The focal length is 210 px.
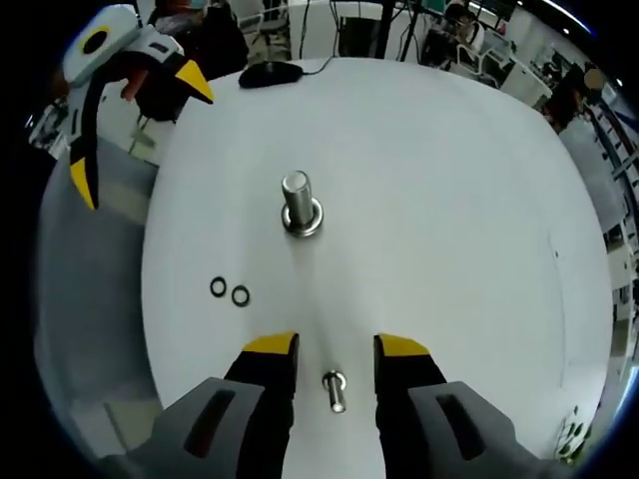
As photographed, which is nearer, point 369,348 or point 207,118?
point 369,348

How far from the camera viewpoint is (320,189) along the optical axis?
0.677 ft

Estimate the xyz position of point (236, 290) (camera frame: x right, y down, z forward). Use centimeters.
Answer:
(-8.1, 4.1, 17.4)

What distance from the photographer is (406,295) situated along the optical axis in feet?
0.574

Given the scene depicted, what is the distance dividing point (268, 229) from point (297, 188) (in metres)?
0.076

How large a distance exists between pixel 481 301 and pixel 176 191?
1.221ft

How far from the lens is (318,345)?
162 millimetres

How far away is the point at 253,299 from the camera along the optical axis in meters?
0.173

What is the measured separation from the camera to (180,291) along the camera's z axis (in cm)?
17.2

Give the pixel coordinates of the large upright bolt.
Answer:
(301, 205)

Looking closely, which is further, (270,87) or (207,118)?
(270,87)

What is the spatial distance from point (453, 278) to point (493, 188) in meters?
0.158

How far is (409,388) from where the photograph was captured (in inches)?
2.21

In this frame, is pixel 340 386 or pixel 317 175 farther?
pixel 317 175

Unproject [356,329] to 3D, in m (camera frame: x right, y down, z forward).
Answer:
(0.025, 0.071, 0.166)

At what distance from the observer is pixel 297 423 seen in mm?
137

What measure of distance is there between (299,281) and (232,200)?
111mm

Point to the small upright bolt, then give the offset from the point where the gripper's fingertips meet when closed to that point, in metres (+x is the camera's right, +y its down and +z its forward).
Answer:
(334, 387), offset (0.002, 0.045, 0.007)

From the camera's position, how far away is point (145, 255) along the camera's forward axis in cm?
18.3
